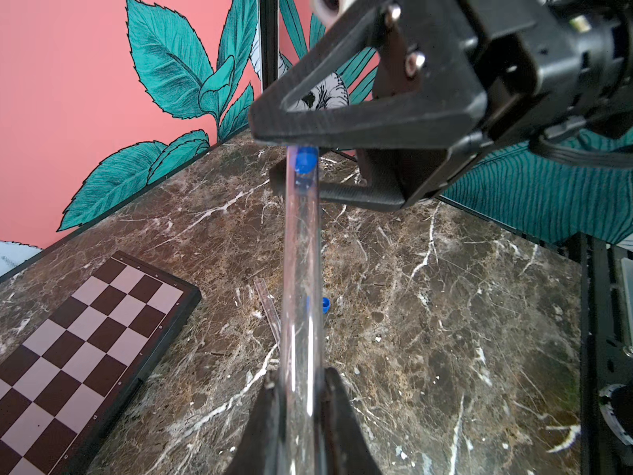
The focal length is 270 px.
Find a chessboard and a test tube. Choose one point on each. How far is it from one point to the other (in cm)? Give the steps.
Chessboard: pixel (31, 424), depth: about 26.2 cm
Test tube: pixel (300, 378), depth: about 7.3 cm
Gap in the image plane: about 29.8 cm
Depth gap = 26.2 - 7.3 = 18.9 cm
Straight-line distance = sqrt(gap in the image plane^2 + depth gap^2) = sqrt(29.8^2 + 18.9^2) = 35.3 cm
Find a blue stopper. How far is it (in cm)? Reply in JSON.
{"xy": [311, 155], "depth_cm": 11.1}
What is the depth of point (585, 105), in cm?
11.8
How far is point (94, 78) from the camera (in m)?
0.414
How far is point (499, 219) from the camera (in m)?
0.579
